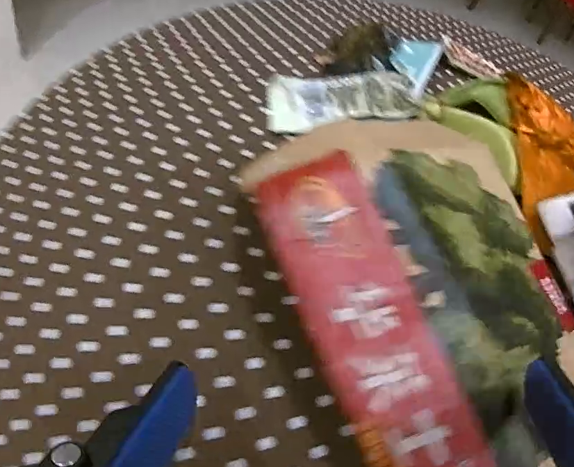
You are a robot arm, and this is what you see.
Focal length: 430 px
Quick one: depth of point <231, 115> in mm? A rough figure will do. Write numbers in words.
two hundred fifteen millimetres

Depth estimate for point <421, 442>, please. (in mm) A rough figure will do. Write numbers in words.
one hundred one millimetres

What depth does the camera see point <552, 393> at in mm? A rough figure will do. Write numbers in words.
eighty-one millimetres

